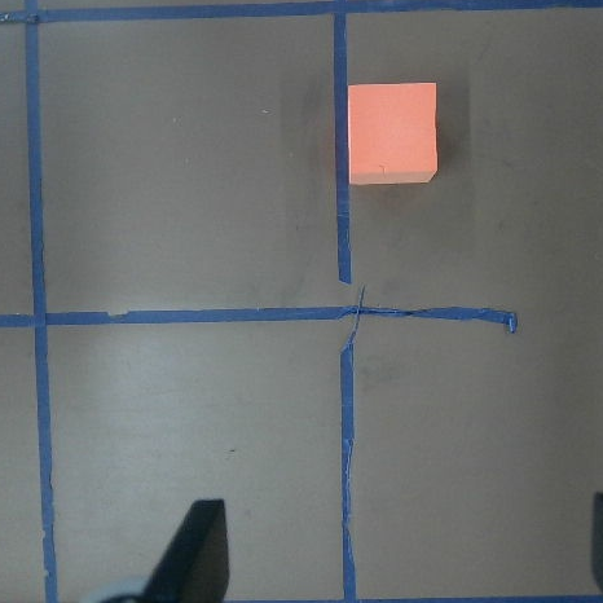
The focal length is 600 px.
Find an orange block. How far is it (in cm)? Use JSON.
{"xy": [391, 114], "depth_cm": 41.5}
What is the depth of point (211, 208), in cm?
47.6
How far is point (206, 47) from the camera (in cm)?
47.1
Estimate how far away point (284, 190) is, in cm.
47.5
